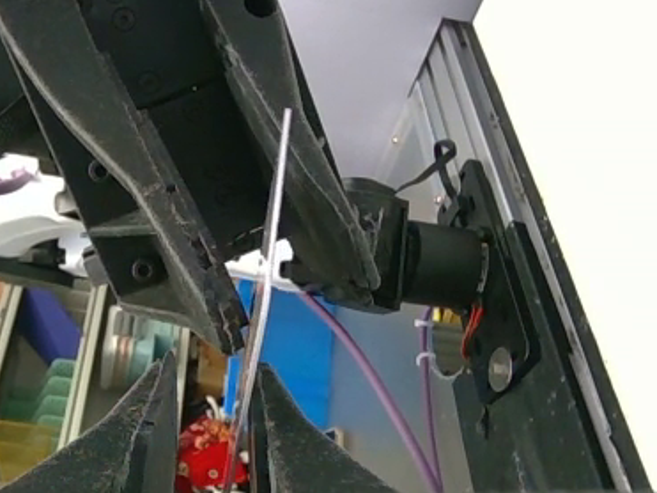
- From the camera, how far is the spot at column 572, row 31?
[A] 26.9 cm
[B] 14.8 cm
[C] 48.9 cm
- [C]
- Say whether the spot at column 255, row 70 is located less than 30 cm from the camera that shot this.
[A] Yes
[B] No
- [A]
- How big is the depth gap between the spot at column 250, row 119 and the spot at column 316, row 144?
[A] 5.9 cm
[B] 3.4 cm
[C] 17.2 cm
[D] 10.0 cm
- [B]
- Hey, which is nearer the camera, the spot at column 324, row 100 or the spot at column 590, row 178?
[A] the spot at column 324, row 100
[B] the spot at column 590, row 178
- [B]
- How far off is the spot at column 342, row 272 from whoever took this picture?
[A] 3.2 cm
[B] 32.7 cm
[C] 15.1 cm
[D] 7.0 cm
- [C]
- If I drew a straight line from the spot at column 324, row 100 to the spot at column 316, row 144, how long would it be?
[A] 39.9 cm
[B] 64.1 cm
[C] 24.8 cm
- [B]
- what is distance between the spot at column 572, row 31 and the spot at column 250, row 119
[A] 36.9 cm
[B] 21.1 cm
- [A]
